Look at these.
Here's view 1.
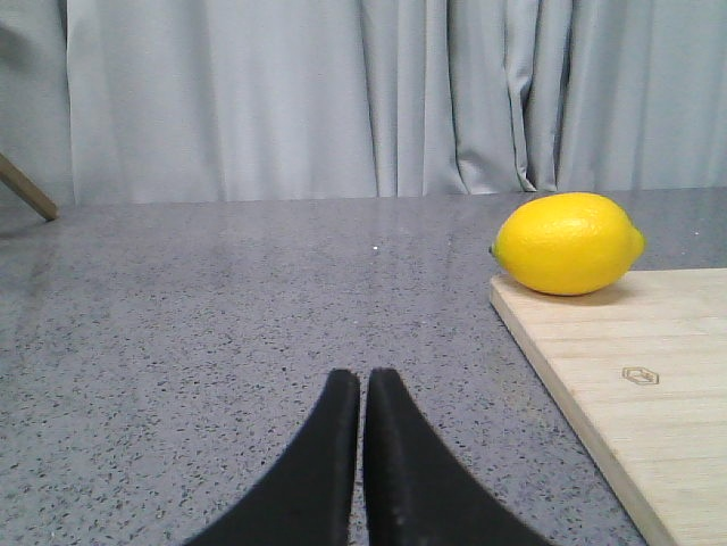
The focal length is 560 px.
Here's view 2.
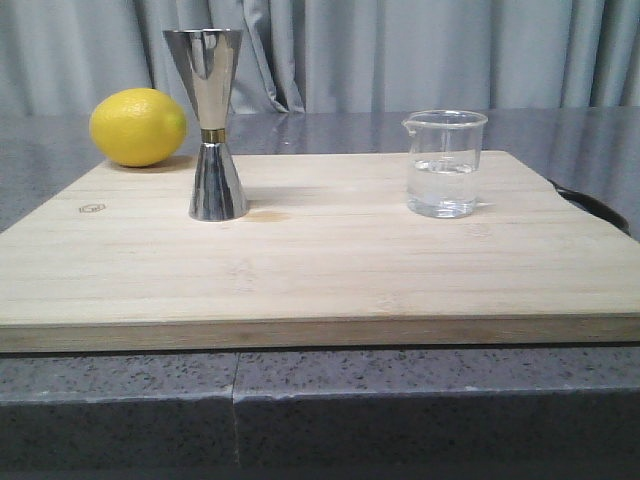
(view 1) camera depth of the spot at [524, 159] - 71.0 cm.
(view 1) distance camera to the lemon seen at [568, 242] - 34.3 cm.
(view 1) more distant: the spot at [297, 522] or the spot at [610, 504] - The spot at [610, 504].
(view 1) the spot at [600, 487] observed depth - 23.7 cm.
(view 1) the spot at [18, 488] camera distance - 24.2 cm.
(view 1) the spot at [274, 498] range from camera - 7.0 cm.
